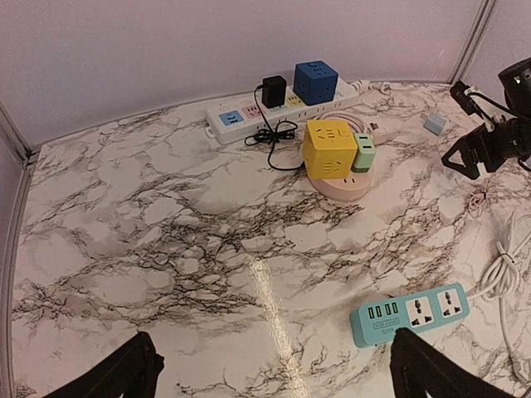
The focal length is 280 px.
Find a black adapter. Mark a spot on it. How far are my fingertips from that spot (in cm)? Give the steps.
Where the fingertips would meet: at (273, 350), depth: about 9.3 cm
Black adapter: at (274, 86), depth: about 43.9 cm
Forward = object depth - fingertip depth = 43.9 - 9.3 = 34.6 cm
Right of the fingertips: about 0.5 cm
Down from the fingertips: about -25.0 cm
Straight-line distance = sqrt(forward^2 + right^2 + down^2) = sqrt(34.6^2 + 0.5^2 + (-25.0)^2) = 42.7 cm
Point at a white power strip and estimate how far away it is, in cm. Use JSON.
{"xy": [235, 119], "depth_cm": 44.9}
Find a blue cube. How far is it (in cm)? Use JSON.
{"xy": [316, 79], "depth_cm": 44.0}
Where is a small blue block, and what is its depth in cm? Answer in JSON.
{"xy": [434, 123], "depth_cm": 50.8}
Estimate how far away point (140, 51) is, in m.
0.423
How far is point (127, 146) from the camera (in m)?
0.448
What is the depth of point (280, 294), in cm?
32.3
